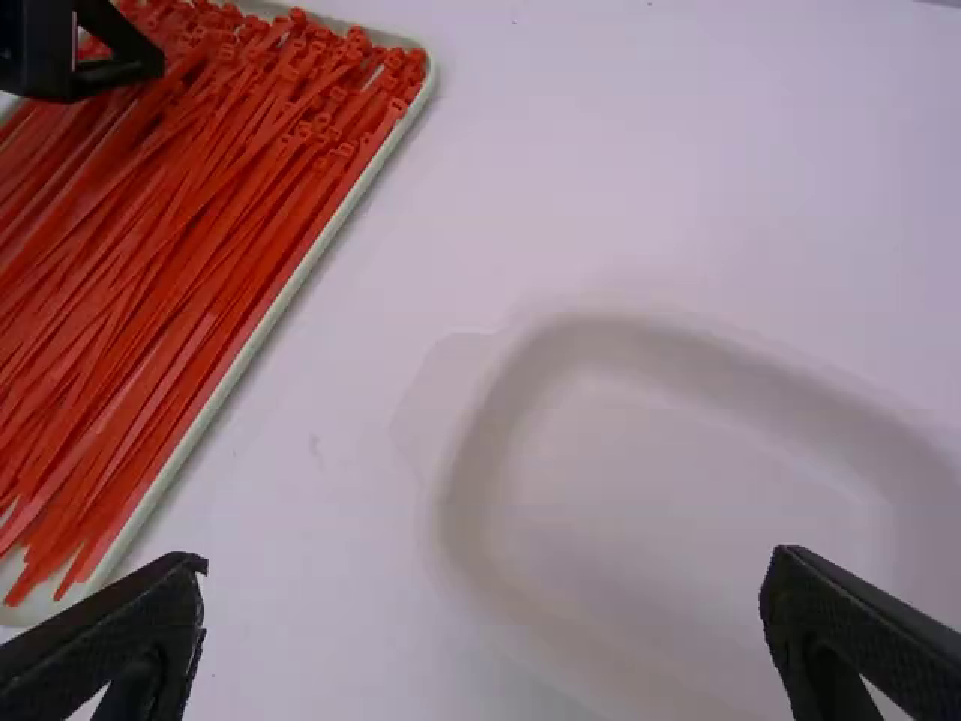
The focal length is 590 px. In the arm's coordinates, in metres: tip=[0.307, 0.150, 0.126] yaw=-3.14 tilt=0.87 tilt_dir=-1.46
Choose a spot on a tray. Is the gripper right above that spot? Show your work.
Tray: at (38, 607)
Spot straight below the gripper: (538, 607)
Gap right in the picture ≈ -0.224 m
Gap up in the picture ≈ 0.000 m
Picture right, in the arm's axes = (cos(yaw), sin(yaw)) = (cos(-3.14), sin(-3.14)) = (-1.000, -0.002)
Picture up, in the arm's axes = (-sin(yaw), cos(yaw)) = (0.002, -1.000)
Move = gap right × picture right + gap up × picture up = -0.224 × (-1.000, -0.002) + 0.000 × (0.002, -1.000) = (0.224, 0.000) m
New position = tip + move = (0.307, 0.150) + (0.224, 0.000) = (0.531, 0.150) m
Length of the move = √(0.224² + 0.000²) = 0.224 m
Lined up (within 0.02 m)? 0.224 ≥ 0.02, so no
